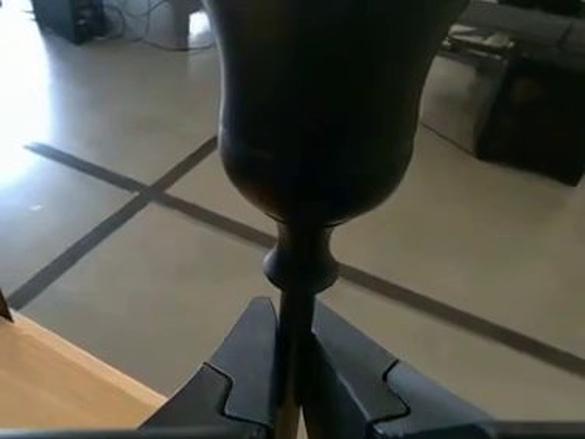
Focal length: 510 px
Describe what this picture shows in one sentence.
A dark, goblet-shaped object with a narrow stem is held between two black gripper fingers above a pale floor with dark crossing lines, with a light wooden surface at the lower left.
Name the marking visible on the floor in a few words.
Dark crossing lines
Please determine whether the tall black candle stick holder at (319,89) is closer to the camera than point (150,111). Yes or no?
Yes
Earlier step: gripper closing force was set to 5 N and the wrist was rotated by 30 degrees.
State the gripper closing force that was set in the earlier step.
5 N
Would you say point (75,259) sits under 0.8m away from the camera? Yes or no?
No
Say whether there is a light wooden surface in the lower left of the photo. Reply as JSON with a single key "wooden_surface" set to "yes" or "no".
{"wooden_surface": "yes"}
